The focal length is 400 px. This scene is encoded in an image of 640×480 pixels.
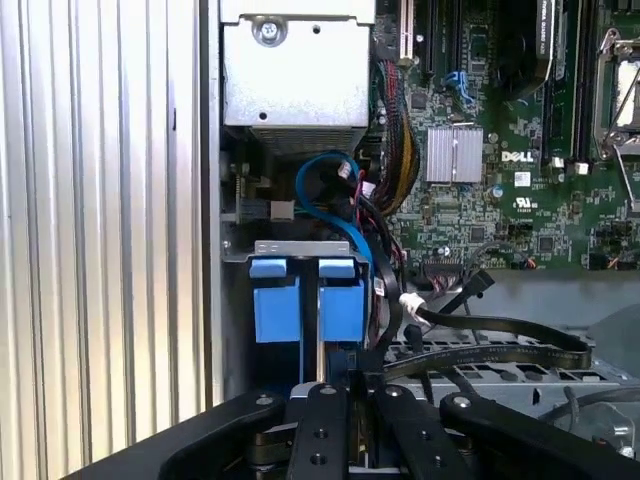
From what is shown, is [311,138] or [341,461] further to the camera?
[311,138]

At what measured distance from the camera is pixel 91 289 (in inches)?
13.24

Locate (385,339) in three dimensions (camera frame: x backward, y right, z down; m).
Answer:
(-0.231, 0.038, 0.056)

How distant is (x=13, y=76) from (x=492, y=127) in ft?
1.288

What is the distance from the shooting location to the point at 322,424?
0.313 ft

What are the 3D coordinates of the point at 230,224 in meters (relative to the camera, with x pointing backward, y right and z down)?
(-0.194, -0.044, -0.010)

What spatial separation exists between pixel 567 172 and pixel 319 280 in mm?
231

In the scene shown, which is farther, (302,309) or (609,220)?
(609,220)

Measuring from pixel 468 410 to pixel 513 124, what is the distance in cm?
27.7

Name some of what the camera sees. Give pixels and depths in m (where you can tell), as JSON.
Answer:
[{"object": "disk", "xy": [278, 316], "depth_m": 0.185}, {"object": "blue cable", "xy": [301, 187]}]

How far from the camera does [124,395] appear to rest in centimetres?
34.5

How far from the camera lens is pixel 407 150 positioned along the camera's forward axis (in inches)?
9.39

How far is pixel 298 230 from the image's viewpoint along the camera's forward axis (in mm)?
248

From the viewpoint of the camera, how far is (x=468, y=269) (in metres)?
0.312

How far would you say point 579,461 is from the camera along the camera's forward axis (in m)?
0.079

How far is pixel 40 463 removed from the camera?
34.7 cm

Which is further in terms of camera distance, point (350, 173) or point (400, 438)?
point (350, 173)

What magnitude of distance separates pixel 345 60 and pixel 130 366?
0.310m
